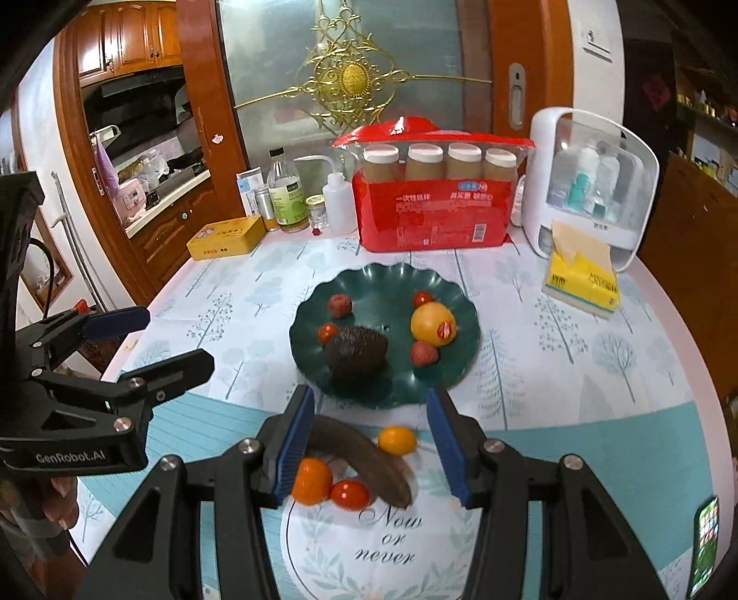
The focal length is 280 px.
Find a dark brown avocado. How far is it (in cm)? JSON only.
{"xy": [355, 351], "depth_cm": 28.9}
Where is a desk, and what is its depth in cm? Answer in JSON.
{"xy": [576, 369], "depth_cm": 29.5}
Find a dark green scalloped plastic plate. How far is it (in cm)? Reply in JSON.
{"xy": [466, 341], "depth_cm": 32.8}
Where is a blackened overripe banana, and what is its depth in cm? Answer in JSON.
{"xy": [369, 461], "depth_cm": 22.8}
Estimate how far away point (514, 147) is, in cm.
36.1
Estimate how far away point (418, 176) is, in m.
0.391
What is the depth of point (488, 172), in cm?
38.4
